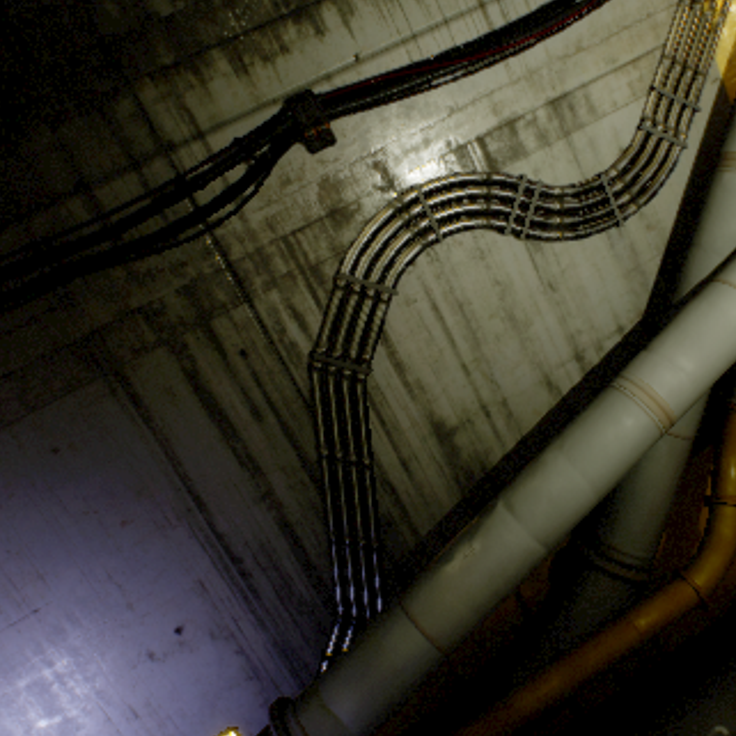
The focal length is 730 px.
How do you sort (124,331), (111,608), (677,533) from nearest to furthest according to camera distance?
(124,331), (111,608), (677,533)

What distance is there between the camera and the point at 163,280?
504 centimetres

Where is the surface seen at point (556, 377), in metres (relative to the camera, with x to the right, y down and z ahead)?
(1.52, 0.06, 5.75)

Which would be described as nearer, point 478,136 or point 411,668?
point 411,668

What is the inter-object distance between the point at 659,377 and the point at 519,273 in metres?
1.40

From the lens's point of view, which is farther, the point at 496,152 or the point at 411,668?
the point at 496,152

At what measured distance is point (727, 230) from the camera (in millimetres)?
5056

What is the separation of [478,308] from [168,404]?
2.33 meters

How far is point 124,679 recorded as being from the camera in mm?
5497

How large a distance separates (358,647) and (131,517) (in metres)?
1.82

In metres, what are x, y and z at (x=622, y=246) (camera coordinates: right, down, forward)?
(2.05, -0.98, 5.66)

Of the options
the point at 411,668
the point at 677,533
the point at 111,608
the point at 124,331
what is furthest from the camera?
the point at 677,533

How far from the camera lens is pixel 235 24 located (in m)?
4.83

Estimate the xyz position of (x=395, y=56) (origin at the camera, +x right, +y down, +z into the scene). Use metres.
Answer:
(0.21, -2.20, 5.06)

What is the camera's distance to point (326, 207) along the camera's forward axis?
203 inches

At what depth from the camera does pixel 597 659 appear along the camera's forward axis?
5.01 m

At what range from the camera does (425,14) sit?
5042mm

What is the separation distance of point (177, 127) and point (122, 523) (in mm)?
2717

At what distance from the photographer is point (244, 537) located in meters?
5.48

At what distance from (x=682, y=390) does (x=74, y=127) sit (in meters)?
4.24

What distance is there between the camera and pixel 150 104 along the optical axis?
482 cm

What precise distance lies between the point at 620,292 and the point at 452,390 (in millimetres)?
1590

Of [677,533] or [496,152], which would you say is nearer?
[496,152]
